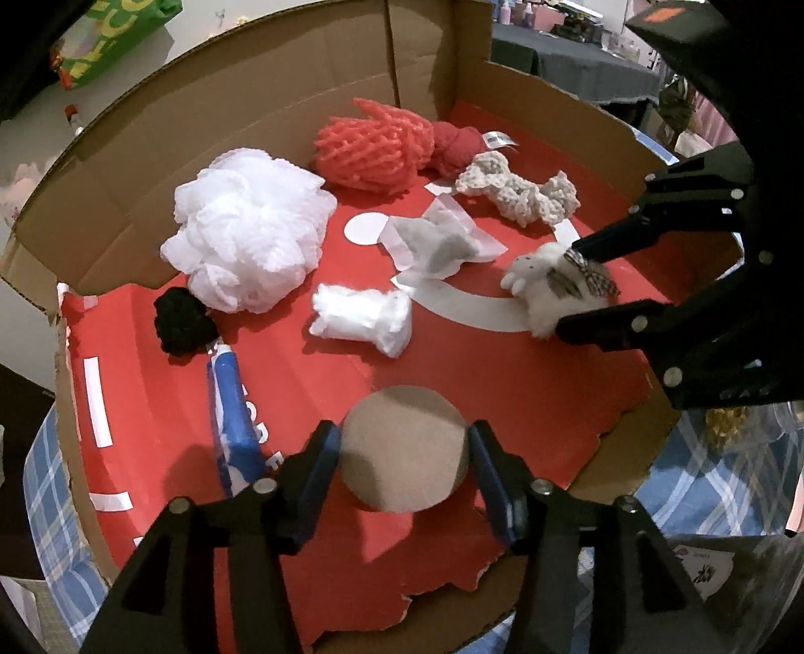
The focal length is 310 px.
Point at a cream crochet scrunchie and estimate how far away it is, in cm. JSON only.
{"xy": [523, 194], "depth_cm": 16.1}
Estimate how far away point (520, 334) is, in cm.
14.8
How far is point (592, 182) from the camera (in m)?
0.166
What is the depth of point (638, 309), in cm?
9.2
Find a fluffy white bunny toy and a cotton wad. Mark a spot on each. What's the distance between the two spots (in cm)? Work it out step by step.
Fluffy white bunny toy: at (548, 287), depth ≈ 14.4 cm
Cotton wad: at (362, 315), depth ≈ 13.0 cm
Difference in the image plane ≈ 9.4 cm
Depth difference = 14.4 - 13.0 = 1.4 cm
Straight-line distance = √(difference in the image plane² + depth difference²) = √(9.4² + 1.4²) = 9.5 cm
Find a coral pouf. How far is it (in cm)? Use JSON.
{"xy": [372, 146], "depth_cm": 15.3}
